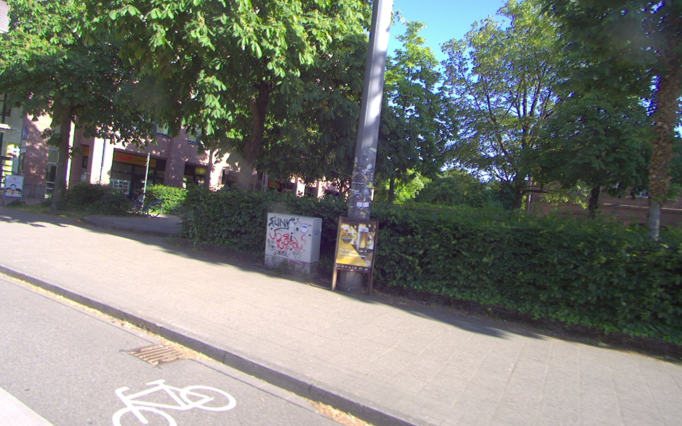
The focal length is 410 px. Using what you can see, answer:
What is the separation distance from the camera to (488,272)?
6838mm

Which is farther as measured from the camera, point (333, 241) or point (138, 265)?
point (333, 241)

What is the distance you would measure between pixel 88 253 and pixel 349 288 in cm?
546

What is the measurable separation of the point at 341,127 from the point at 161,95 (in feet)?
14.8

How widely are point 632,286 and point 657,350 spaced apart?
82 centimetres

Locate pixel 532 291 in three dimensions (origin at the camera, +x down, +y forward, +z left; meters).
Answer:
(1.19, 6.51, -3.01)

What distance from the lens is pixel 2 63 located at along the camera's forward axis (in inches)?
493

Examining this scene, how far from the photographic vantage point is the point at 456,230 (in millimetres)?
7160

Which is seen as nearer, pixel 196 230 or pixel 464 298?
pixel 464 298

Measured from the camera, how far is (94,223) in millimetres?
12408

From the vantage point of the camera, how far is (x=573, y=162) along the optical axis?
1503 centimetres

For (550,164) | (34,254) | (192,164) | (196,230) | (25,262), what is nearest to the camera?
(25,262)

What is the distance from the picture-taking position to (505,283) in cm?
676

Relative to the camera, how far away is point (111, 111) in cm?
1425

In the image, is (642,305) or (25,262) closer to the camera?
(642,305)

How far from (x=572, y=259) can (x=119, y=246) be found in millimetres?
9226

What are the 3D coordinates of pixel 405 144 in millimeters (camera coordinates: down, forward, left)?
(-1721, 10648, -1666)

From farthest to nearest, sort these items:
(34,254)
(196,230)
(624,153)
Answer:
(624,153)
(196,230)
(34,254)

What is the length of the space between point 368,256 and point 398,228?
100 centimetres

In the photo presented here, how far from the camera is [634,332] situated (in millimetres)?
5607

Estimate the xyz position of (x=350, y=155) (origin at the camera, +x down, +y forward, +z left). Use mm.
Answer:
(-1411, 10481, -240)

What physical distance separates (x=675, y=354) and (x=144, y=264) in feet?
27.2

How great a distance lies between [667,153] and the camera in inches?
266
